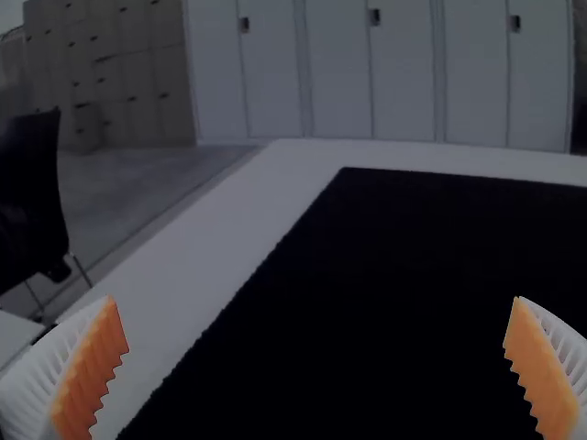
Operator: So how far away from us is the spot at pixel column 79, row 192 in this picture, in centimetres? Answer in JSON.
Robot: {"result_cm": 319.9}
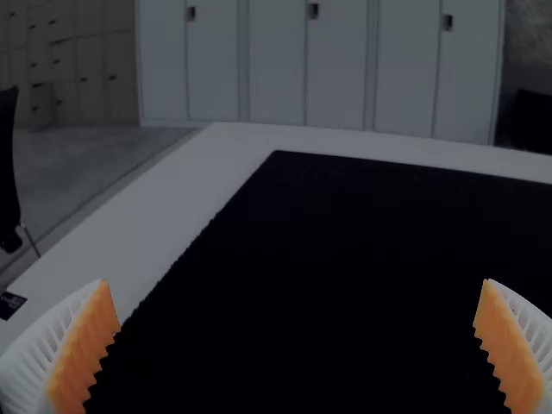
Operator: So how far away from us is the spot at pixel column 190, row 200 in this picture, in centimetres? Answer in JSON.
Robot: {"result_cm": 72.4}
